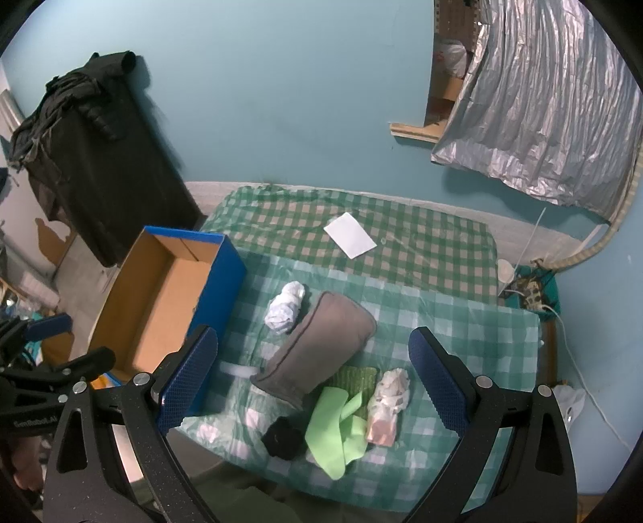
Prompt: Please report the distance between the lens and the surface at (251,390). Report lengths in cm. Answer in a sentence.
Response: From where the picture was taken, the surface at (251,390) is about 35.5 cm away.

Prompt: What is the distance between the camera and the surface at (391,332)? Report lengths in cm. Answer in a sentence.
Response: Relative to the camera, the surface at (391,332) sits at a depth of 38.5 cm.

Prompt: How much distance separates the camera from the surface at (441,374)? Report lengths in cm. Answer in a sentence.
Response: The distance between the lens and the surface at (441,374) is 7.7 cm.

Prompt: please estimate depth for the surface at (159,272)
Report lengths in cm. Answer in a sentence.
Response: From where the picture was taken, the surface at (159,272) is about 49.3 cm away.

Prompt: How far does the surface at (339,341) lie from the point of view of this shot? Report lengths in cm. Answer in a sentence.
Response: In this image, the depth of the surface at (339,341) is roughly 35.8 cm.

